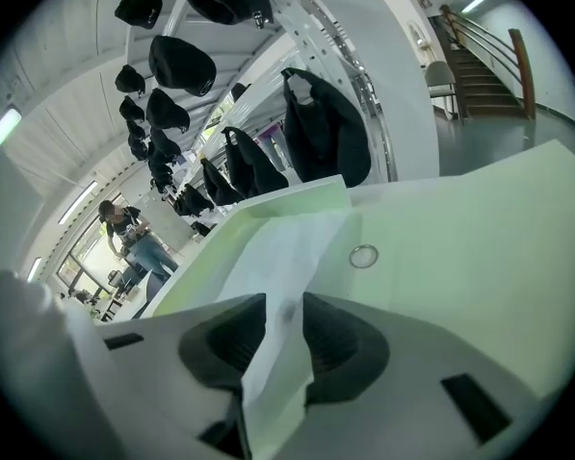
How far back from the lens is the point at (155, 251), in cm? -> 140.5 cm
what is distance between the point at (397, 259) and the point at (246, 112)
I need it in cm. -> 42.5 cm
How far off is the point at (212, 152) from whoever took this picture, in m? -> 0.484 m
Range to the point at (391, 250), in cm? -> 12.4 cm
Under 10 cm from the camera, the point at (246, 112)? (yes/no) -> no
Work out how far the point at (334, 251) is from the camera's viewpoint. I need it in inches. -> 6.1 in
